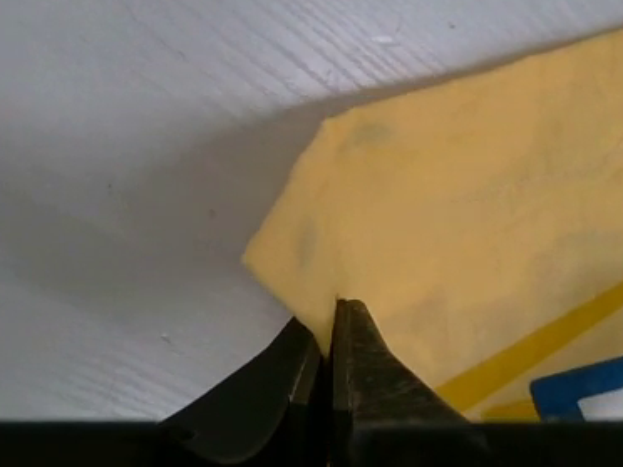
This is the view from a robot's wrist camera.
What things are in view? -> A yellow cloth, dark gripper jaws, a pale surface, and part of a blue and white shape at the lower right.
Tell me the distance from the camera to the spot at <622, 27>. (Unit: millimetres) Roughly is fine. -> 164
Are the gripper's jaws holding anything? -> Yes, they are pinching the edge of the yellow cloth.
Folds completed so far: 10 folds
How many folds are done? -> 10 folds
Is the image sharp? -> No, it's a bit soft
